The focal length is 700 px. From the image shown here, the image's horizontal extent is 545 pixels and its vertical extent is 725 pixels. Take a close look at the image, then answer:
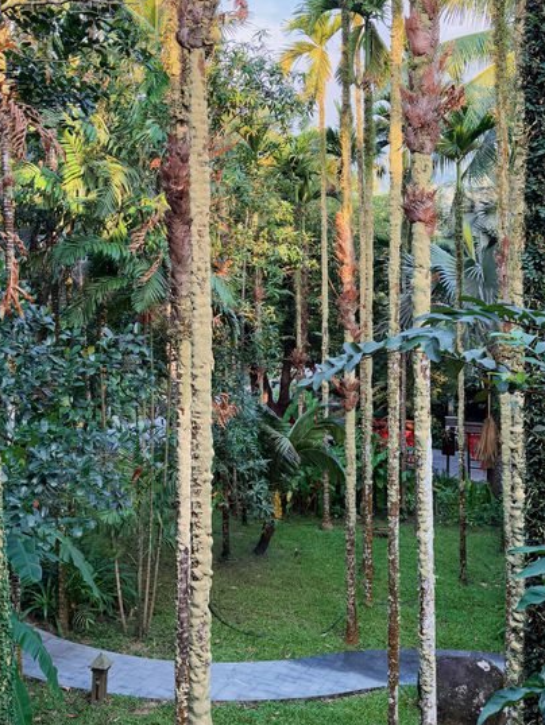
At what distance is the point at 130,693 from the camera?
889 centimetres

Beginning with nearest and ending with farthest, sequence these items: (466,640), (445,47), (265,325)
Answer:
(445,47), (466,640), (265,325)

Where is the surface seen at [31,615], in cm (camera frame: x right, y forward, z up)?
(-378, 1127, -397)

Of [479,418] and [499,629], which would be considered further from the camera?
[479,418]

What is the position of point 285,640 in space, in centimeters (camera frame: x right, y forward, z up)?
(21, 1094, -430)

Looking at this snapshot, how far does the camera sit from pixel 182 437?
6072 mm

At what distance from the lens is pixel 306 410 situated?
53.5 ft

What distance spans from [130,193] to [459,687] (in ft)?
25.6

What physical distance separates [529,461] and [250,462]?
907 centimetres

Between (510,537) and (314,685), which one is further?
(314,685)

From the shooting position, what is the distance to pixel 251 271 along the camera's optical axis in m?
17.2

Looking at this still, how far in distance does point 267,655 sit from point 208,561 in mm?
6441

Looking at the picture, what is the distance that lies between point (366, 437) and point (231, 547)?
5.27m

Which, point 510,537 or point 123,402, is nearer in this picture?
point 510,537

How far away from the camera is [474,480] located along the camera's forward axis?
21.6m

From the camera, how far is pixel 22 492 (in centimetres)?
493

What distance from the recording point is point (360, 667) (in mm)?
10031

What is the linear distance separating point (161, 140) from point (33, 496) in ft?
19.2

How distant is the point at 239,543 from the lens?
16.0 metres

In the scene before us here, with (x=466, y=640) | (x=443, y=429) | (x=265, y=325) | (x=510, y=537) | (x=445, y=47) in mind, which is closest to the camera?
(x=510, y=537)

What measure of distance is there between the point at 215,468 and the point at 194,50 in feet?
30.2

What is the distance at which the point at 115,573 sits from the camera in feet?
37.4

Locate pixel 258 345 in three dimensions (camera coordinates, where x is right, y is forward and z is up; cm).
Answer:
(-28, 1445, 36)
